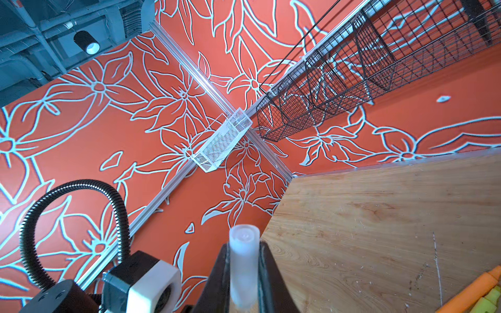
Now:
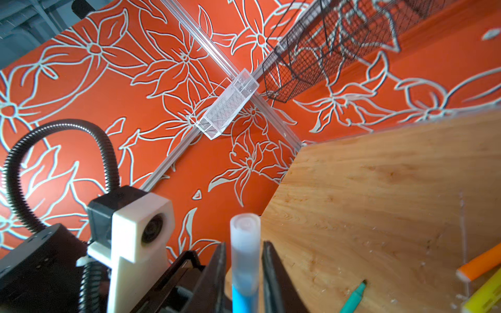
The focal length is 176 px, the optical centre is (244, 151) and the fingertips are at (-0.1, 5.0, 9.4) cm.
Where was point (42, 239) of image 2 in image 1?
[56, 299]
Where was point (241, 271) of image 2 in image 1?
out of view
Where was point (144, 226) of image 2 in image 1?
[157, 301]
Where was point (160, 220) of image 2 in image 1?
[169, 288]
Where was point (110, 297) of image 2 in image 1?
out of view
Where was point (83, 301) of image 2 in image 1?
out of view
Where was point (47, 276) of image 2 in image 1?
out of view
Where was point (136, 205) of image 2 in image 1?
[149, 277]
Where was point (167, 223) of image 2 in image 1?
[174, 290]
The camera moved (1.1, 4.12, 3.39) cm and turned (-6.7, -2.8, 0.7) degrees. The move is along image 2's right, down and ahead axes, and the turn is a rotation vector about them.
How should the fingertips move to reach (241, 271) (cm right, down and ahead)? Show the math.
Same point in image 1: out of view, so can't triangulate
Estimated depth ≈ 8.7 cm
Right of the camera ≈ -0.1 cm
Down from the camera ≈ 5.5 cm
From the fingertips = (right, down, depth) - fingertips = (-0.1, 5.5, 8.7) - (-0.1, 5.0, 9.4) = (0.0, 0.5, -0.7) cm
Between the fingers? yes
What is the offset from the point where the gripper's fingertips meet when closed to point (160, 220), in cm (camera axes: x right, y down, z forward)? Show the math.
Same point in image 1: (169, 288)
Lens distortion: small, but non-square pixels can throw off triangulation
Estimated depth ≈ 12.4 cm
Right of the camera ≈ -6.0 cm
Down from the camera ≈ 4.6 cm
From the fingertips = (right, down, depth) - fingertips = (-6.0, 4.6, 12.4) - (-0.1, 5.0, 9.4) = (-5.9, -0.4, 3.0) cm
Between the fingers? no
